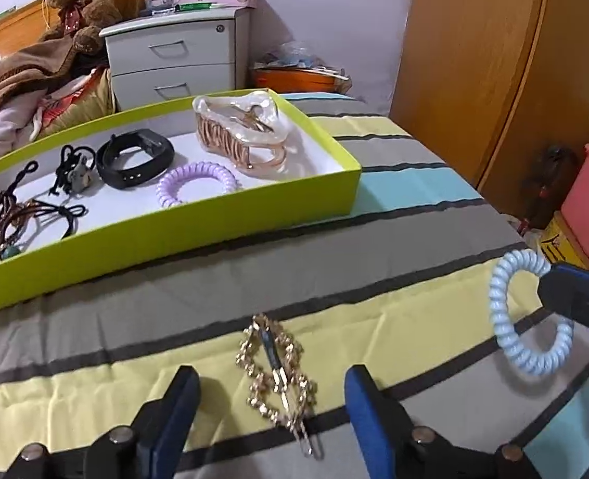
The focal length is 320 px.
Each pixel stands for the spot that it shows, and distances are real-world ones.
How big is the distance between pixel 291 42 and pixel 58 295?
4.051 feet

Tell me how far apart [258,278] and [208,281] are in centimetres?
2.5

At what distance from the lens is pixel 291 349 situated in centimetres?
12.9

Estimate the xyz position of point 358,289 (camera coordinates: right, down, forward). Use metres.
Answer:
(0.032, 0.024, 0.156)

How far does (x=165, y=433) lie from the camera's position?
69 mm

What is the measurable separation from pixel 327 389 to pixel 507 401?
0.094 m

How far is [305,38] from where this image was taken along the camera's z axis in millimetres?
1138

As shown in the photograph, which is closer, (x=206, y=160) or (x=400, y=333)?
(x=400, y=333)

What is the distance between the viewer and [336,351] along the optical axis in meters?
0.130

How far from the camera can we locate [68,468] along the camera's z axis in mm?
49

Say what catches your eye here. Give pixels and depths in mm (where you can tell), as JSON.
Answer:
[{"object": "lime green tray", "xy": [151, 254], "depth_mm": 151}, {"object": "gold chain hair clip", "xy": [281, 379]}, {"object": "purple spiral tie", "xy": [197, 184]}]

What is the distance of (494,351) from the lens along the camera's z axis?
136 millimetres

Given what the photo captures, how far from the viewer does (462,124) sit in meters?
0.708

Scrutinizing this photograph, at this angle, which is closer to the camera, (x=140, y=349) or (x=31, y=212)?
(x=140, y=349)

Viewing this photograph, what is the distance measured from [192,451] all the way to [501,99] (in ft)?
2.464

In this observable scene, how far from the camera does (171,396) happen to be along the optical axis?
3.37 inches

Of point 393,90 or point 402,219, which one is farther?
point 393,90

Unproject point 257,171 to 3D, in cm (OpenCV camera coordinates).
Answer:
(-2.4, -4.6, 21.0)
